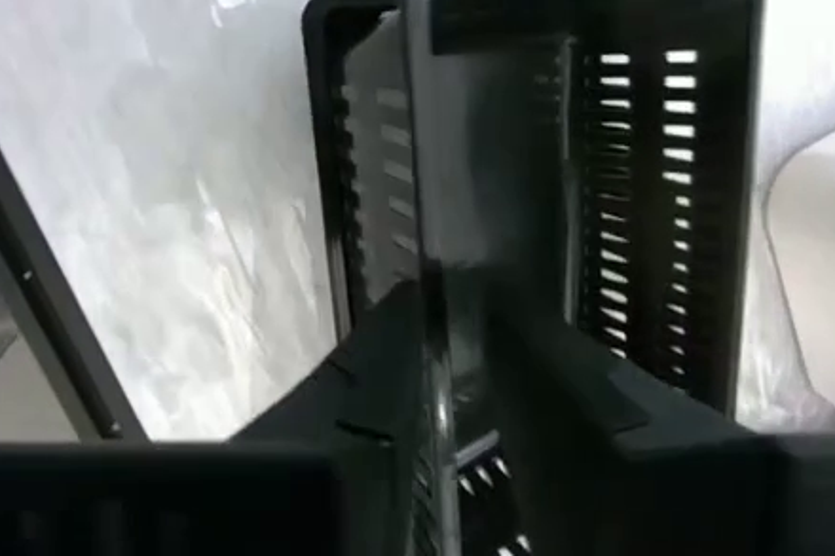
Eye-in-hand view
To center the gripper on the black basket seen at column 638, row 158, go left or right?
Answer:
right
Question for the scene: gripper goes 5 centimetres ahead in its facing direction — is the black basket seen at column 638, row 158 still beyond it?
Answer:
Yep
